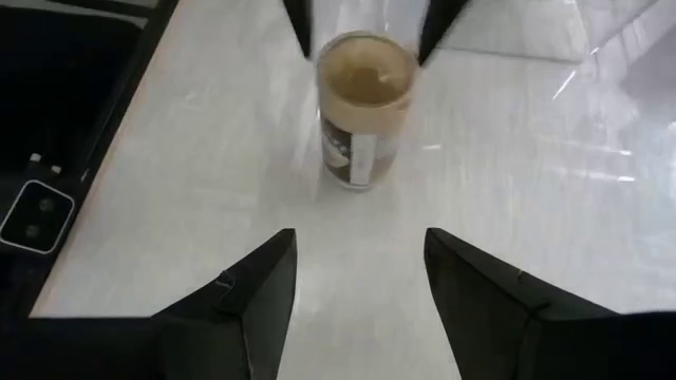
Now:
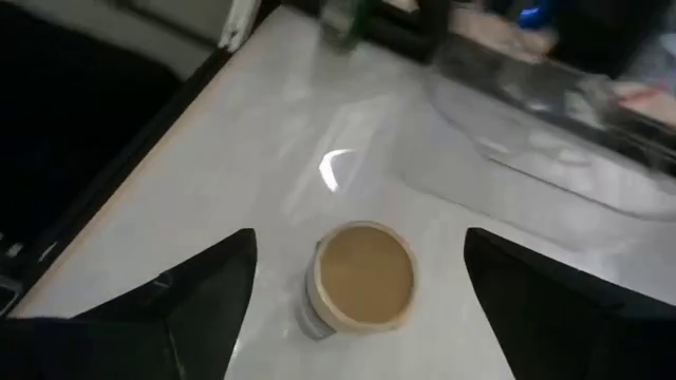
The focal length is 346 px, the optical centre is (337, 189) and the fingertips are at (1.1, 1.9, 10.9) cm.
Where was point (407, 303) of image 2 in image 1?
[410, 84]
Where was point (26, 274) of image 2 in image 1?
[76, 193]
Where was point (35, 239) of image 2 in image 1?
[70, 166]
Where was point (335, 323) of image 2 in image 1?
[351, 125]
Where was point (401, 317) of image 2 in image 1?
[408, 93]
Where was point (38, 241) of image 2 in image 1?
[74, 167]
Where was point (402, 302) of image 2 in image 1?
[406, 81]
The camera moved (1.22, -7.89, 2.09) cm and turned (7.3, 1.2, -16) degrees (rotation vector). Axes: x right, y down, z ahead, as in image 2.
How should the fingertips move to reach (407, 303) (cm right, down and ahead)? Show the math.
Match in image 1: (410, 84)
Lens distortion: small
Corrected for the turn = (410, 84) rotated by (-7.3, -1.2, 16) degrees = (420, 153)
Parallax in y = 153 - 303 = -150 px
Pixels from centre = 153 - 189 = -36 px
Depth = (focal length * move down - pixels from centre * move ahead) / parallax = (346 * (-7.89) - (-36) * 2.09) / (-150) = (-2729.94 - (-75.24)) / (-150) = -2654.7 / (-150) = 17.7 cm
Right of the camera = (x - centre x) * depth / focal length = (407 - 337) * 17.7 / 346 = 3.6 cm
Down from the camera = (y - centre y) * depth / focal length = (303 - 189) * 17.7 / 346 = 5.8 cm
From the fingertips = (right, down, depth) - fingertips = (3.6, 5.8, 17.7) - (1.1, 1.9, 10.9) = (2.5, 3.9, 6.8) cm
If I closed now, would that point be between the fingertips? no
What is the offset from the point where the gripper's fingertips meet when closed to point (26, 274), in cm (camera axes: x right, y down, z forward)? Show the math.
Match in image 1: (76, 193)
Lens distortion: small
Corrected for the turn = (76, 193) rotated by (-7.3, -1.2, 16) degrees = (69, 163)
Parallax in y = 163 - 274 = -111 px
Pixels from centre = 163 - 189 = -26 px
Depth = (focal length * move down - pixels from centre * move ahead) / parallax = (346 * (-7.89) - (-26) * 2.09) / (-111) = (-2729.94 - (-54.34)) / (-111) = -2675.6 / (-111) = 24.1 cm
Right of the camera ≈ -22.0 cm
Down from the camera ≈ 6.1 cm
From the fingertips = (right, down, depth) - fingertips = (-22.0, 6.1, 24.1) - (1.1, 1.9, 10.9) = (-23.1, 4.2, 13.2) cm
If I closed now, would that point be between the fingertips? no
